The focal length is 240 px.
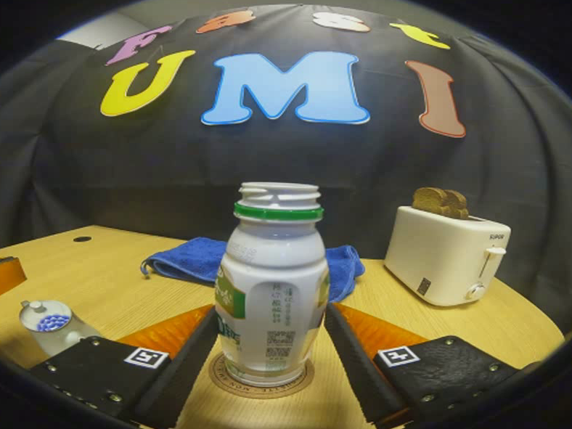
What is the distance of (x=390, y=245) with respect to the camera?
446 mm

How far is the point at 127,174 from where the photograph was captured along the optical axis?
55.7 cm

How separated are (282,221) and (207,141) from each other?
491mm

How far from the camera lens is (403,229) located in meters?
0.399

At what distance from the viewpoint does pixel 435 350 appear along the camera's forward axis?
0.228 ft

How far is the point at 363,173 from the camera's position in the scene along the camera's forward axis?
48.7 centimetres

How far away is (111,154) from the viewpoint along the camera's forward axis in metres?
0.548

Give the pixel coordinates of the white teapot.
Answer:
[52, 326]

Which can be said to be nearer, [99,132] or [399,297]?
[399,297]

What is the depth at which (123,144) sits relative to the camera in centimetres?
54.2

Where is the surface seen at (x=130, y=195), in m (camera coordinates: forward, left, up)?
(0.570, 0.432, 0.074)

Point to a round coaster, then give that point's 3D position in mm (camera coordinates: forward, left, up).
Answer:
[228,385], at (130, 38, -144)

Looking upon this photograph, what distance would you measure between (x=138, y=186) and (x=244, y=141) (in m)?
0.329

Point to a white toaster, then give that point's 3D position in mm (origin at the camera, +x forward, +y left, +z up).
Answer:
[446,255], at (272, -224, -54)

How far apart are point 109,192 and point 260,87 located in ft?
1.753

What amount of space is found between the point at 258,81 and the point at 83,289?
1.886ft

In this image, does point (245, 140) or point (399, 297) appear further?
point (245, 140)

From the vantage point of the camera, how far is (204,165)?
52.9 centimetres

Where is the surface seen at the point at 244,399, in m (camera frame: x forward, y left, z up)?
(0.122, 0.024, -0.152)
